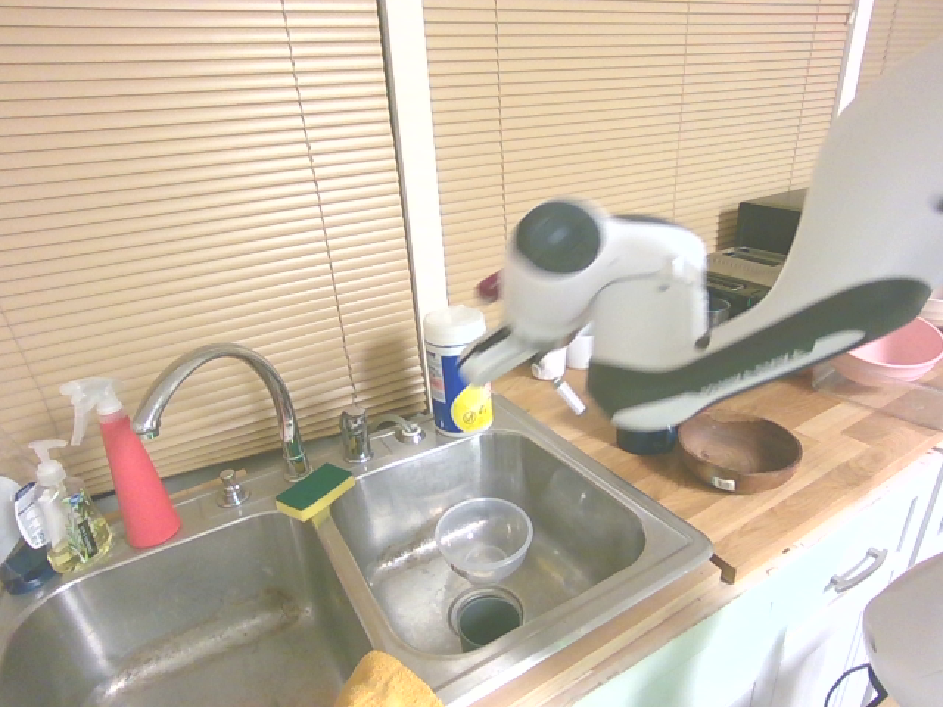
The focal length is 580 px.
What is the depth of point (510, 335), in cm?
61.1
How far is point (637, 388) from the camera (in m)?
0.465
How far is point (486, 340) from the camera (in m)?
0.609
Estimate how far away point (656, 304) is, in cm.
47.8
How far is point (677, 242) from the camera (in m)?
0.494
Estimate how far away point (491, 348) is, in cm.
61.9
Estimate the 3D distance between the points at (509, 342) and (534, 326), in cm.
7.1
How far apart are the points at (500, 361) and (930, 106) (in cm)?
41.0
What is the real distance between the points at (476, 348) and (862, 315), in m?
0.345
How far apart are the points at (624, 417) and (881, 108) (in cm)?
28.2
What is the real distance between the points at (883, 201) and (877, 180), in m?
0.012
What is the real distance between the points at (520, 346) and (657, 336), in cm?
18.4
